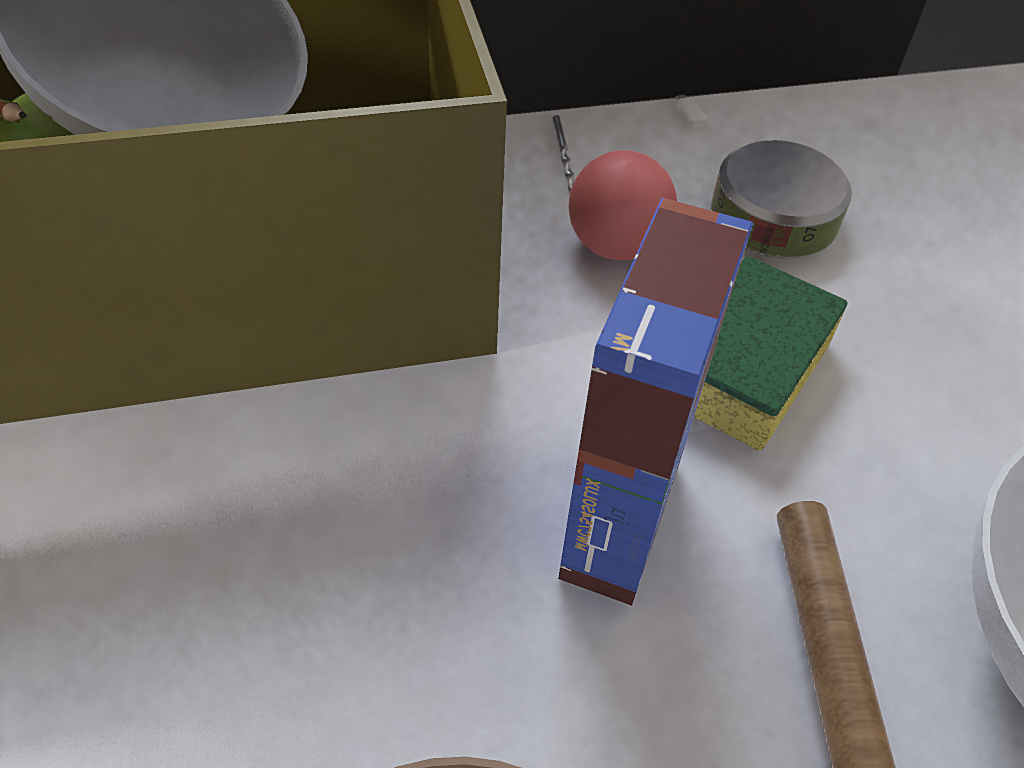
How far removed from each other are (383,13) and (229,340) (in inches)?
9.18

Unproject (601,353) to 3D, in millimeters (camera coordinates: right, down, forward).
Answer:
(31, -11, 332)

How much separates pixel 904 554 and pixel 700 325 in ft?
0.72

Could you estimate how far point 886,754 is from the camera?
391 mm

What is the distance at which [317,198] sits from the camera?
17.31 inches

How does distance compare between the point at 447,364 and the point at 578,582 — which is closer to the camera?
the point at 578,582

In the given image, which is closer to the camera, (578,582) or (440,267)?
(578,582)

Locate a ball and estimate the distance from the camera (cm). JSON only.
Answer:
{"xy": [617, 202], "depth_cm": 55.7}

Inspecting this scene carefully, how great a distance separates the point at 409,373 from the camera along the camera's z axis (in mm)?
541

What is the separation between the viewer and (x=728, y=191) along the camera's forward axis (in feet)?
1.98

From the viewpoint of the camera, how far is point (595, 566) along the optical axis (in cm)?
44.0

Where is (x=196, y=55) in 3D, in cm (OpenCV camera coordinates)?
(-16.8, -17.5, 50.7)

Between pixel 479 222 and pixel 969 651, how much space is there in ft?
1.02

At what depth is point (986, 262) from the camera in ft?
2.03

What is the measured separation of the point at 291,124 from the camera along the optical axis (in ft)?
1.33

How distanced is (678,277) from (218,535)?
0.866ft

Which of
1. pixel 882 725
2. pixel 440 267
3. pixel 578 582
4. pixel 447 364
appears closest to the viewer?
pixel 882 725

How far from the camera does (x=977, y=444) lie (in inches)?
20.64
